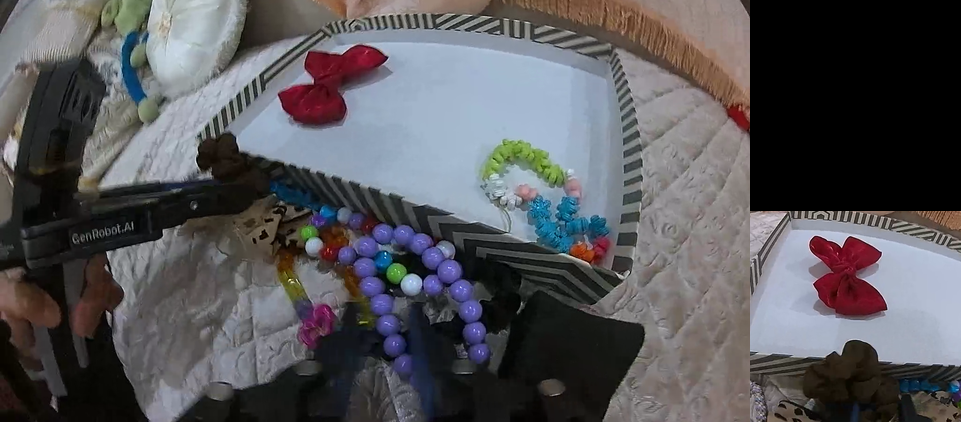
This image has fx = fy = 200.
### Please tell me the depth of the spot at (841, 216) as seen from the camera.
About 270 mm

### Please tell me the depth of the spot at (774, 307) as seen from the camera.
About 178 mm

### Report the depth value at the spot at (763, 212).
About 324 mm

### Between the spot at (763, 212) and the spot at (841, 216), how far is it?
About 178 mm

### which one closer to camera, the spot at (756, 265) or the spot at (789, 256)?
The spot at (756, 265)

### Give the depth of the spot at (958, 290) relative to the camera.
About 248 mm

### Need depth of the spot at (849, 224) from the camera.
About 278 mm

